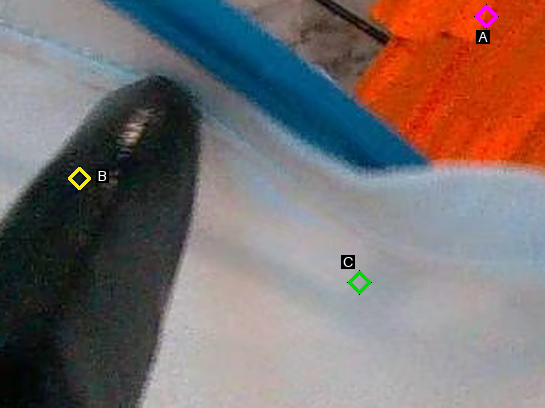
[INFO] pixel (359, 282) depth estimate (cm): 11.1
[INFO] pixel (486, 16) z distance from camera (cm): 56.0
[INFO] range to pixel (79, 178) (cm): 7.2
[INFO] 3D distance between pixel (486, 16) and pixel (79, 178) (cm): 54.6
